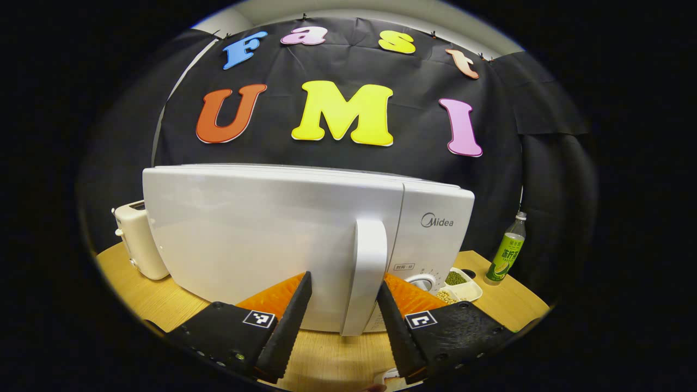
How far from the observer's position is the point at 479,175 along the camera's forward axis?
0.52 metres

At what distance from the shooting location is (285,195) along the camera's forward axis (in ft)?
0.37

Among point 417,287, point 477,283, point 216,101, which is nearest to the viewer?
point 417,287

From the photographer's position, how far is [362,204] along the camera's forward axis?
11.5 centimetres

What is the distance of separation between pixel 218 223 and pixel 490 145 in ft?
2.81

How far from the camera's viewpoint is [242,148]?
50.7 cm

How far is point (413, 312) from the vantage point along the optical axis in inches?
2.83

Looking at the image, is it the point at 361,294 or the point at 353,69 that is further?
the point at 353,69

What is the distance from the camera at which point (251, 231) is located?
11.9 cm

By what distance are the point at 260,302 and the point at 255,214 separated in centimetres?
7.2

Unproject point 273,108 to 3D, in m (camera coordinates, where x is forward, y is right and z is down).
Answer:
(0.496, -0.257, -0.366)

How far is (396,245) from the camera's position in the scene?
0.12 m

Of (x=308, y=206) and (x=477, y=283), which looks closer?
(x=308, y=206)

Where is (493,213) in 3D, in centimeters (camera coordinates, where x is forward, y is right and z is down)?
(53.1, 61.5, 6.4)

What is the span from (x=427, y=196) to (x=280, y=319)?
128 millimetres

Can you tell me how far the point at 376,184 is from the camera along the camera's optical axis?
0.11 metres

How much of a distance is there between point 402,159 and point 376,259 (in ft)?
1.61

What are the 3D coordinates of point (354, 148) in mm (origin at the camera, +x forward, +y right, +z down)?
(526, 26, -183)

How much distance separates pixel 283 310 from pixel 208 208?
0.366 ft

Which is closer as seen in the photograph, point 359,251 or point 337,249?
point 359,251

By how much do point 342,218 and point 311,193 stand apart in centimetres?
2.9

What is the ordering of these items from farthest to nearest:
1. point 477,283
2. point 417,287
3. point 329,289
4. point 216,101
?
point 216,101 > point 477,283 > point 329,289 > point 417,287

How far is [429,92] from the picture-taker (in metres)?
0.51
